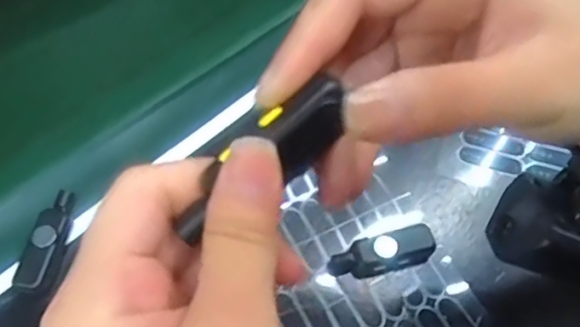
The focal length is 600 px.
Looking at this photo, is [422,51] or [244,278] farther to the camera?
[422,51]

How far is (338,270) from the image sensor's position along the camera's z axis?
0.32 meters

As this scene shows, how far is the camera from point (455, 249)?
335 mm

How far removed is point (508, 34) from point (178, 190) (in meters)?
0.09

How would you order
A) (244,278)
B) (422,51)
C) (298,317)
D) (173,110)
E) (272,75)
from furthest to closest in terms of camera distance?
(173,110)
(298,317)
(422,51)
(272,75)
(244,278)

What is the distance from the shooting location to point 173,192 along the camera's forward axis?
0.15 meters

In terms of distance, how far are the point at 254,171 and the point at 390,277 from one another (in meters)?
0.20

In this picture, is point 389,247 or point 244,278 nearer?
point 244,278

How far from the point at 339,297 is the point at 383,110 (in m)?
0.20

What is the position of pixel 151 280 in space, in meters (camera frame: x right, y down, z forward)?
(-0.033, 0.028, 0.141)

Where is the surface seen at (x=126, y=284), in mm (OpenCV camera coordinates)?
(-37, 28, 135)

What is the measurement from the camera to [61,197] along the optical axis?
0.33 metres

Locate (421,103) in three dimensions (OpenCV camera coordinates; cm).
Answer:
(3.0, -1.4, 13.9)

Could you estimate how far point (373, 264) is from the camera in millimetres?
321

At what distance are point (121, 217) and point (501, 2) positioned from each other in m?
0.11

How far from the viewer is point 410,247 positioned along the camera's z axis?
327 mm

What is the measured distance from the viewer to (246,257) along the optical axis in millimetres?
136

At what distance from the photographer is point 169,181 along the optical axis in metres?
0.15

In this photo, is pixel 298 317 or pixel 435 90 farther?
pixel 298 317

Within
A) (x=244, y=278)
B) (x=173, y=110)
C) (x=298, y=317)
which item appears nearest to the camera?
(x=244, y=278)

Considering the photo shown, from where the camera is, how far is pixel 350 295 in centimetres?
32.1

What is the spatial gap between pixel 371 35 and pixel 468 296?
0.20 m

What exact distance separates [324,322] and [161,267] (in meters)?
0.18
